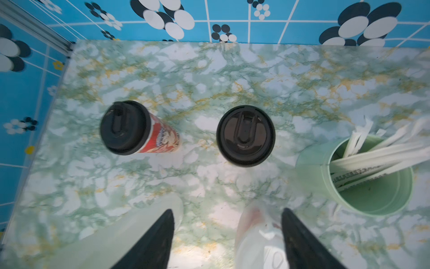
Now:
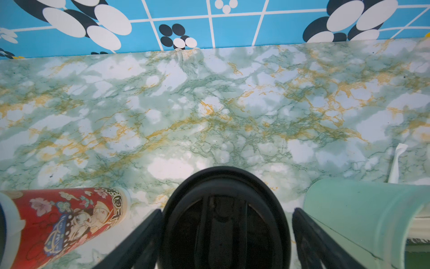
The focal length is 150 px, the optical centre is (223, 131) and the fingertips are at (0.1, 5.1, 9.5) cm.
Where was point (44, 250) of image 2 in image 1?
[156, 140]
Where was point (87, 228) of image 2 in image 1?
[167, 141]
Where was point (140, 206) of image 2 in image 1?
[188, 144]
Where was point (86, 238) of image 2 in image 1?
[165, 148]
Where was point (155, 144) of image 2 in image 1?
[200, 107]
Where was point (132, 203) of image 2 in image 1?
[184, 141]
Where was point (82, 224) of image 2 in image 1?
[166, 137]
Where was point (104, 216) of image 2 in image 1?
[173, 140]
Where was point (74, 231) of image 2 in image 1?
[164, 139]
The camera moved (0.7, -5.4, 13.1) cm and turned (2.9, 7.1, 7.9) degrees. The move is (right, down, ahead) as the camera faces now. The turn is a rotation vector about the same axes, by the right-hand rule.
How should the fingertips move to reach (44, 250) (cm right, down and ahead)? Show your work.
Same point in image 1: (156, 140)
Lens distortion: small, but non-square pixels can throw off triangulation
Estimated depth ≈ 13.6 cm
Right of the camera ≈ -16.2 cm
Down from the camera ≈ 10.0 cm
From the fingertips = (right, down, depth) − fingertips = (-16.2, 10.0, 13.6) − (0.1, 5.1, 9.5) = (-16.3, 4.9, 4.1) cm
Between the fingers? no
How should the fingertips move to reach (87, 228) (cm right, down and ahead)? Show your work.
Same point in image 1: (167, 141)
Lens distortion: small
With the camera's turn undone = (167, 141) rotated by (-2.9, -7.1, -7.9) degrees = (147, 159)
Parallax in y = 159 − 228 = -69 px
Pixels from centre = 159 − 131 = 28 px
Depth = (focal length × move down − pixels from centre × move ahead) / parallax = (150 × (-5.4) − 28 × 13.1) / (-69) = (-810 − 366.8) / (-69) = -1176.8 / (-69) = 17.1 cm
Right of the camera ≈ -15.5 cm
Down from the camera ≈ 10.3 cm
From the fingertips = (right, down, depth) − fingertips = (-15.5, 10.3, 17.1) − (0.1, 5.1, 9.5) = (-15.6, 5.2, 7.6) cm
Between the fingers? no
